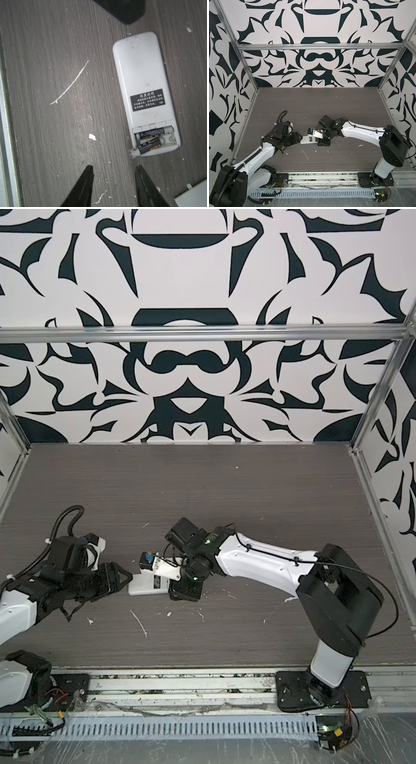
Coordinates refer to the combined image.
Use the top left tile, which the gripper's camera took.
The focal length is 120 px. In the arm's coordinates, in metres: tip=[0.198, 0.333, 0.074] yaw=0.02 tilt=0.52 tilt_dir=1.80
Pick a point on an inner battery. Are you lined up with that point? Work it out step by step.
Inner battery: pixel (152, 133)
Going straight down, the gripper lands at: (119, 148)
Gap right in the image ≈ 0.038 m
Gap up in the image ≈ 0.021 m
Image right, in the arm's axes = (cos(yaw), sin(yaw)) = (cos(0.02), sin(0.02)) = (1.000, 0.020)
Image up, in the arm's axes = (-sin(yaw), cos(yaw)) = (-0.020, 1.000)
Move = gap right × image right + gap up × image up = 0.038 × (1.000, 0.020) + 0.021 × (-0.020, 1.000) = (0.038, 0.022) m
Target = tip + move = (0.198, 0.333) + (0.038, 0.022) = (0.236, 0.355) m
Length of the move = √(0.038² + 0.022²) = 0.044 m
Lined up (within 0.02 m)? 0.044 ≥ 0.02, so no
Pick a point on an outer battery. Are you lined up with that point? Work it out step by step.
Outer battery: pixel (148, 144)
Going straight down, the gripper lands at: (119, 148)
Gap right in the image ≈ 0.033 m
Gap up in the image ≈ 0.010 m
Image right, in the arm's axes = (cos(yaw), sin(yaw)) = (cos(0.02), sin(0.02)) = (1.000, 0.020)
Image up, in the arm's axes = (-sin(yaw), cos(yaw)) = (-0.020, 1.000)
Move = gap right × image right + gap up × image up = 0.033 × (1.000, 0.020) + 0.010 × (-0.020, 1.000) = (0.033, 0.011) m
Target = tip + move = (0.198, 0.333) + (0.033, 0.011) = (0.231, 0.344) m
Length of the move = √(0.033² + 0.011²) = 0.035 m
Lined up (within 0.02 m)? 0.035 ≥ 0.02, so no
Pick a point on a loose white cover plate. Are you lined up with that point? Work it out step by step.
Loose white cover plate: pixel (202, 195)
Going straight down, the gripper lands at: (119, 148)
Gap right in the image ≈ 0.099 m
Gap up in the image ≈ -0.050 m
Image right, in the arm's axes = (cos(yaw), sin(yaw)) = (cos(0.02), sin(0.02)) = (1.000, 0.020)
Image up, in the arm's axes = (-sin(yaw), cos(yaw)) = (-0.020, 1.000)
Move = gap right × image right + gap up × image up = 0.099 × (1.000, 0.020) + (-0.050) × (-0.020, 1.000) = (0.100, -0.048) m
Target = tip + move = (0.198, 0.333) + (0.100, -0.048) = (0.298, 0.285) m
Length of the move = √(0.100² + (-0.048)²) = 0.111 m
Lined up (within 0.02 m)? 0.111 ≥ 0.02, so no
